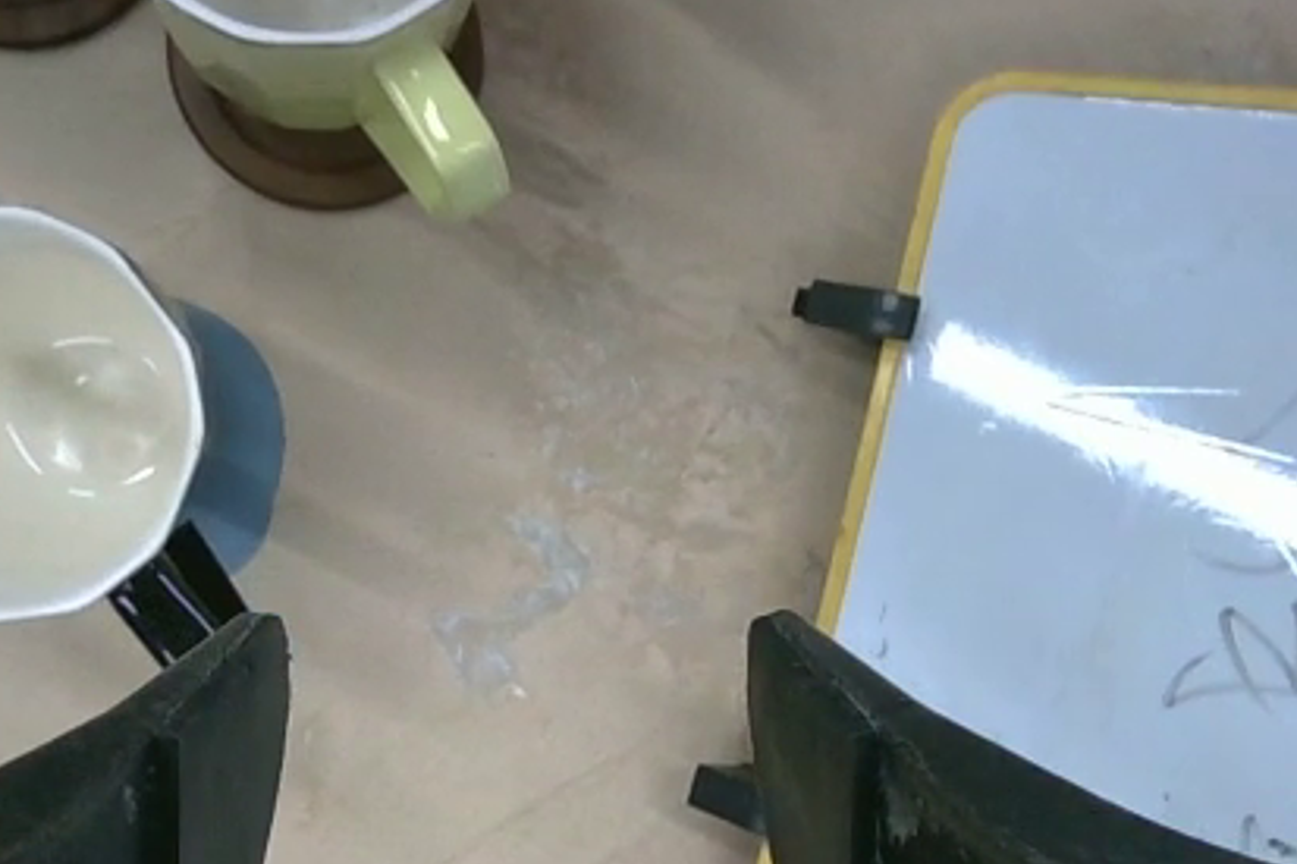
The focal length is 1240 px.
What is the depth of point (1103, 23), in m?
0.390
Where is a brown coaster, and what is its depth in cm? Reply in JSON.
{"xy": [325, 152], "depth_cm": 35.4}
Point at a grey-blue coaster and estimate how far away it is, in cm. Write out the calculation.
Position in the image: (230, 441)
Endpoints: (222, 318), (241, 568)
Apparent size = √((241 − 222)² + (568 − 318)²) = 251 px
Physical size ≈ 7.4 cm
Depth = focal length × physical size / apparent size = 1240 × 7.4 / 251 = 36.6 cm
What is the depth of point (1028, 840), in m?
0.079
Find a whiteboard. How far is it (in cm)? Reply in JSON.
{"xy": [1198, 516], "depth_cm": 32.2}
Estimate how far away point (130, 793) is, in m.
0.091
